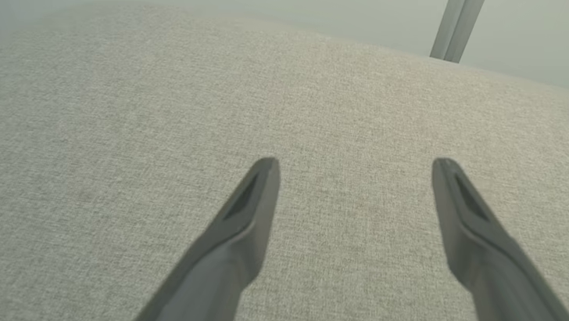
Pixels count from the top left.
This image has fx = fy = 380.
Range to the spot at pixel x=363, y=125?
Estimated at 29.7 centimeters.
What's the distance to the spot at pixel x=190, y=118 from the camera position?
28.6 centimeters.
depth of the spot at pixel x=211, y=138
Roughly 27.1 centimeters.
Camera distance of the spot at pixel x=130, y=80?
Depth: 32.1 centimeters.
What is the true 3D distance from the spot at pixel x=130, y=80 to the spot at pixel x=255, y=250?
~27.5 centimeters
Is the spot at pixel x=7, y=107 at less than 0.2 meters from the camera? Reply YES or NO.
NO
